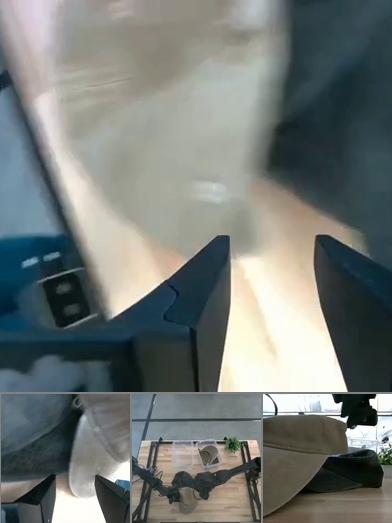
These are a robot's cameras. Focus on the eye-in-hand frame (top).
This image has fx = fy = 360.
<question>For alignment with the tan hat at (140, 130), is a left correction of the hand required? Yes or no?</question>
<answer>yes</answer>
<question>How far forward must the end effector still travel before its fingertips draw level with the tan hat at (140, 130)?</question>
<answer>The tan hat at (140, 130): 7.4 in.</answer>
